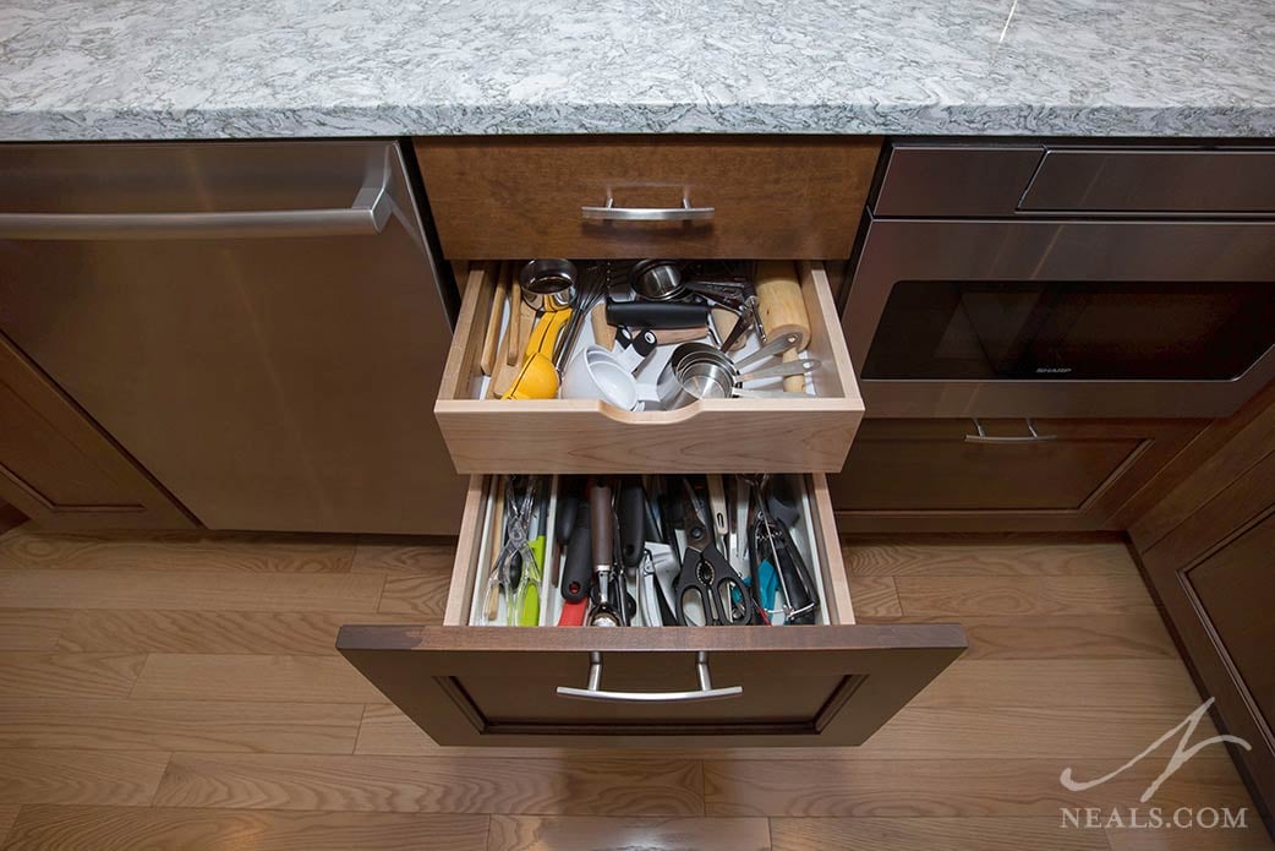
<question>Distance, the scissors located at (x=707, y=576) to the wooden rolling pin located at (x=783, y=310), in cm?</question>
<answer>25 centimeters</answer>
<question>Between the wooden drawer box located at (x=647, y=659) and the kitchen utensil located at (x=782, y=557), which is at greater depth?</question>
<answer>the kitchen utensil</answer>
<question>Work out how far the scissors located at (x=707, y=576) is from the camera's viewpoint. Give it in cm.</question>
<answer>78 centimeters</answer>
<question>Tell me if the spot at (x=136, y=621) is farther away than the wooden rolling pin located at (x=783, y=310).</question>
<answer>yes</answer>
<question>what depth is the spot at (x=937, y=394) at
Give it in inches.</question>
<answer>36 inches</answer>
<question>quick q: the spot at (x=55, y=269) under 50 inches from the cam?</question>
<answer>yes</answer>
